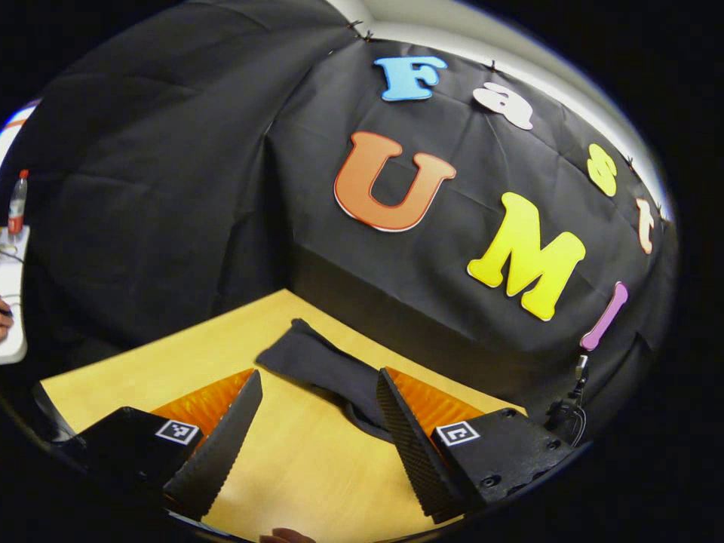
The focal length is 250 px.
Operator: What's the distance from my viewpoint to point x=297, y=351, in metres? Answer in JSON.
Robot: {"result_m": 0.498}
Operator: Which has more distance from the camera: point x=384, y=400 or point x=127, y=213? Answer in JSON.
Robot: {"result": "point x=127, y=213"}
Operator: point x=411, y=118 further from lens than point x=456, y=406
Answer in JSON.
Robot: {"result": true}
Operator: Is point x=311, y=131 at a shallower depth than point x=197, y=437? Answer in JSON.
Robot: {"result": false}
